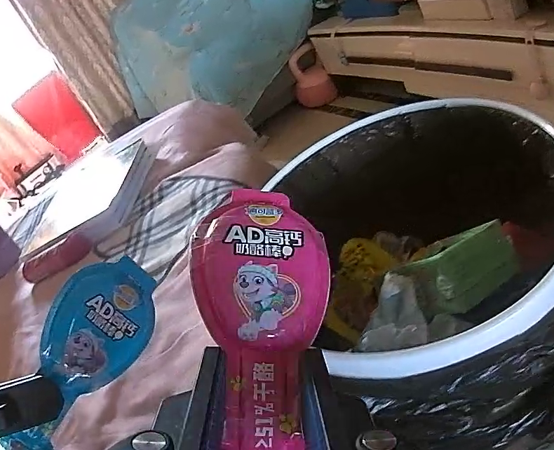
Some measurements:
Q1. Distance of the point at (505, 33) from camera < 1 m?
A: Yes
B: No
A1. A

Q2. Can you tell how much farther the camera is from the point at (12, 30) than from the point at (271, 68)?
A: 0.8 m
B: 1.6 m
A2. A

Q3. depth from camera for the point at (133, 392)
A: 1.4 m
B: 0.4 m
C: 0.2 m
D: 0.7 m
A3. C

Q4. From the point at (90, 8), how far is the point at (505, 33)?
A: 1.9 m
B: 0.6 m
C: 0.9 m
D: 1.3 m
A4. A

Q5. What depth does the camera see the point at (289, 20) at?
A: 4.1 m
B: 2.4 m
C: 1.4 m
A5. C

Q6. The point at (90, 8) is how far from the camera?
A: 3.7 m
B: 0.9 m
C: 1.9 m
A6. C

